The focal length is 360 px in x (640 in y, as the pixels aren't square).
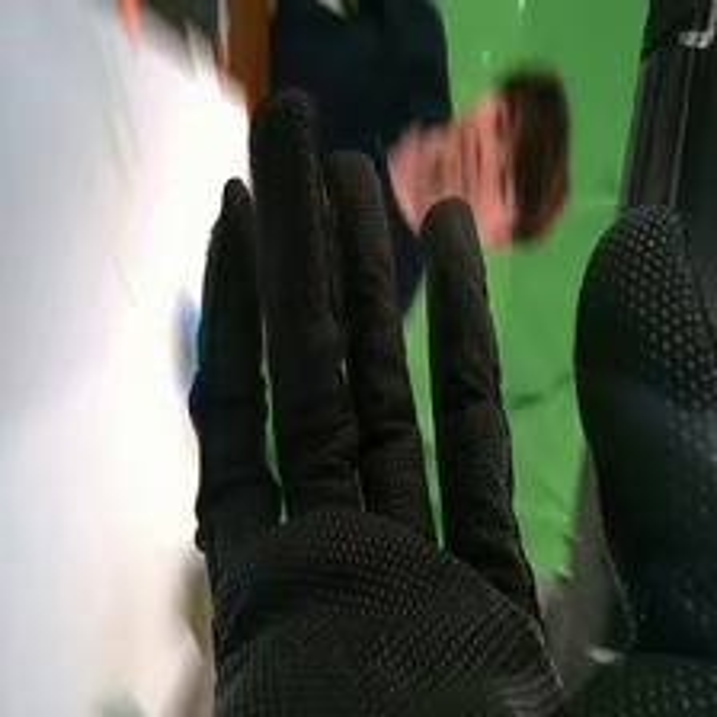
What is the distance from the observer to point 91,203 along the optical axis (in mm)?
183

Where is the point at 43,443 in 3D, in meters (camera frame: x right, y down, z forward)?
(-0.145, 0.022, 0.163)

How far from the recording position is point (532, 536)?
1.374 meters

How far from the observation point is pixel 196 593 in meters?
0.318

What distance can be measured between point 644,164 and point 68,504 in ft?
10.384

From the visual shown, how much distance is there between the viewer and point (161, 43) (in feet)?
0.758

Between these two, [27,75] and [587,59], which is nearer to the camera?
[27,75]

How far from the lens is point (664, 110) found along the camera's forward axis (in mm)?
2356

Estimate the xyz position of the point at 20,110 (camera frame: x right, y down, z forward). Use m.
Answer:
(-0.139, -0.056, 0.147)

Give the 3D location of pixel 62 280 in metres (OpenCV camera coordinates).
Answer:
(-0.141, -0.020, 0.169)

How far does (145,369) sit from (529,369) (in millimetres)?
1368

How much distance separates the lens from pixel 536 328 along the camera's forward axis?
4.421ft

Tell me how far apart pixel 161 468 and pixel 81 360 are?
0.287 ft

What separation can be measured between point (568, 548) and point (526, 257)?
24.89 inches

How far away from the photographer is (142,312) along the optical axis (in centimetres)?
22.7

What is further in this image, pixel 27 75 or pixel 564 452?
pixel 564 452

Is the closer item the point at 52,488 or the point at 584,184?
the point at 52,488

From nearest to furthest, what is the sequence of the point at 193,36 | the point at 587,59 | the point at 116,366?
the point at 116,366 → the point at 193,36 → the point at 587,59

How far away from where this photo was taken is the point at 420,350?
4.424ft

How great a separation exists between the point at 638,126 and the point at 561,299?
1.747 m

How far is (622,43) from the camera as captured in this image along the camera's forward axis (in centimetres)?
126.8

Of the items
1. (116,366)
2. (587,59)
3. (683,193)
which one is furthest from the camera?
(683,193)

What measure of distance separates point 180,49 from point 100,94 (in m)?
0.082
